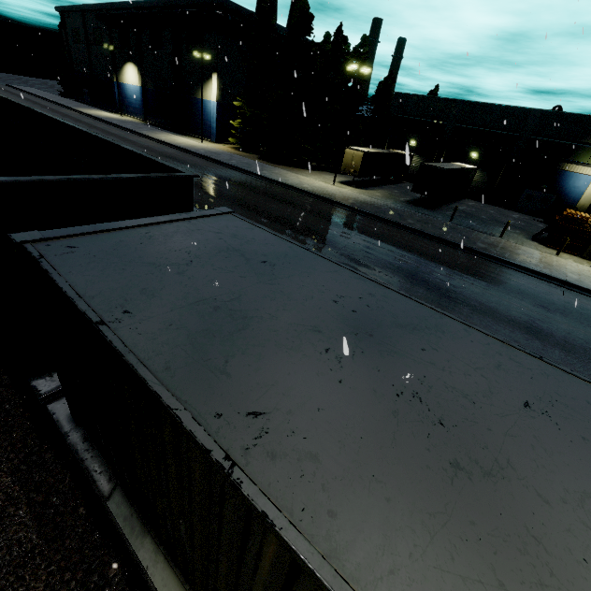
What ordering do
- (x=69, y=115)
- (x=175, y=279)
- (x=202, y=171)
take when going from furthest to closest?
(x=69, y=115)
(x=202, y=171)
(x=175, y=279)

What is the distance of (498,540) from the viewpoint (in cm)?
129

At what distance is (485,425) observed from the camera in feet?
5.96

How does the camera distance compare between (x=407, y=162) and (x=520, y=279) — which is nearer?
(x=407, y=162)

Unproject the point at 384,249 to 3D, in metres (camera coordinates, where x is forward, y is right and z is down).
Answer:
(17.07, 5.10, -2.65)

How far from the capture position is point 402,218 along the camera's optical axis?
22.8m

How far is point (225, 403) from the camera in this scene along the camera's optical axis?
1.65 meters

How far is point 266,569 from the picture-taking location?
149 cm

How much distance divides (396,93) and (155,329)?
158 feet

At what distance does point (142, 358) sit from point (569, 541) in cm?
232

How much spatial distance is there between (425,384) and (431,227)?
73.8 ft

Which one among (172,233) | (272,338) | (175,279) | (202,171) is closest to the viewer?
(272,338)

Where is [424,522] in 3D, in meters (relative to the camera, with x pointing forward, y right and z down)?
(1.30, 0.56, 0.99)

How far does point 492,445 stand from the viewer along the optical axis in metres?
1.70

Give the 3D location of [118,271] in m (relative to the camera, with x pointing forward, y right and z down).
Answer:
(2.61, -1.54, -0.21)

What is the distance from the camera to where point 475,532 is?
4.27ft

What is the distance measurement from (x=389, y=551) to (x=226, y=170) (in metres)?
31.4

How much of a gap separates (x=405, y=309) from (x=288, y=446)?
1830 millimetres

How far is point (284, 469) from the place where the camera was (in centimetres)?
140

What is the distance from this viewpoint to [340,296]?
286cm

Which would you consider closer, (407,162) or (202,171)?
(407,162)

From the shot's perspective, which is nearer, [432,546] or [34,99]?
[432,546]

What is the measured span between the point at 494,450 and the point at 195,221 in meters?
3.79
